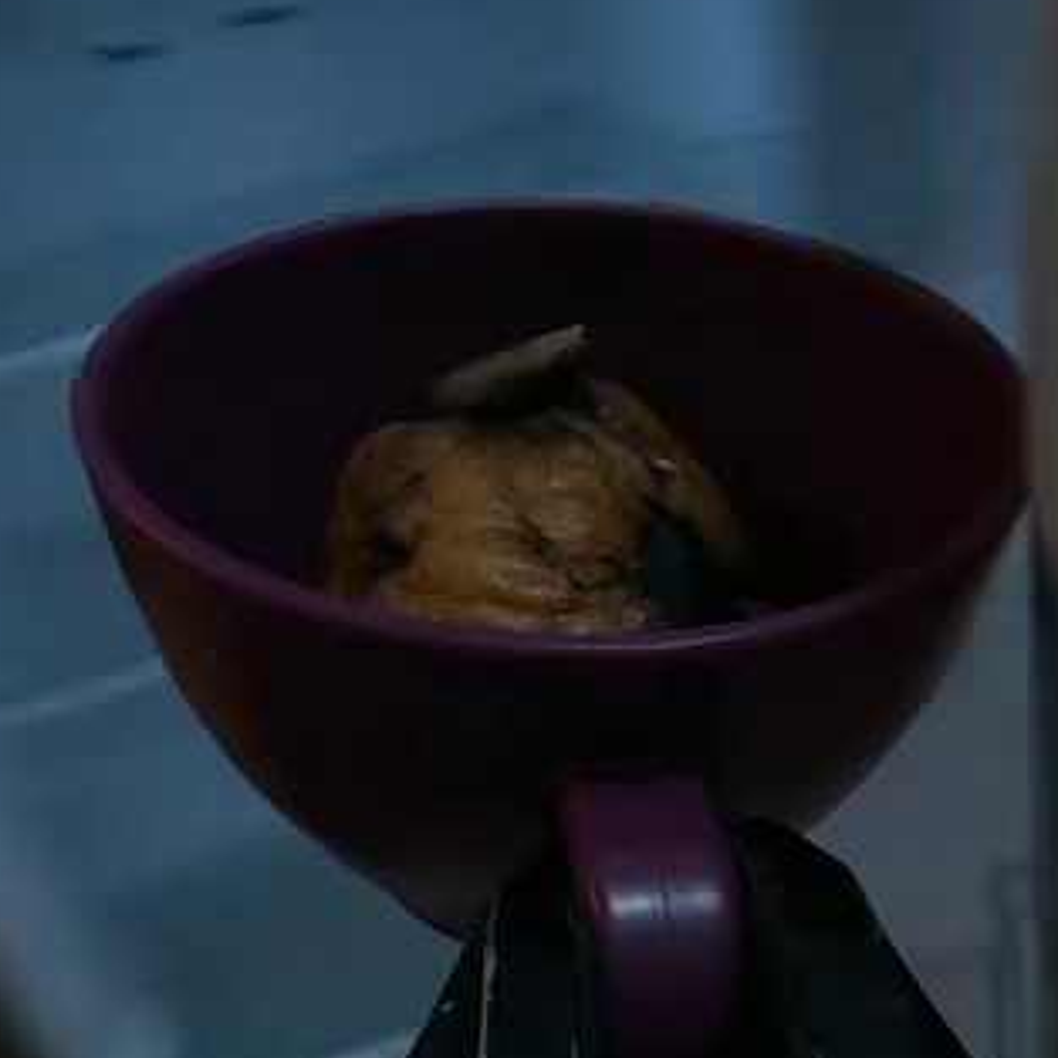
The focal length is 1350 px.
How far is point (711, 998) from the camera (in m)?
0.087
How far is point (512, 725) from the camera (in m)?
0.103
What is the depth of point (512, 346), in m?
0.179
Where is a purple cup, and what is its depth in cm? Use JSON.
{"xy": [454, 752], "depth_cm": 10.7}
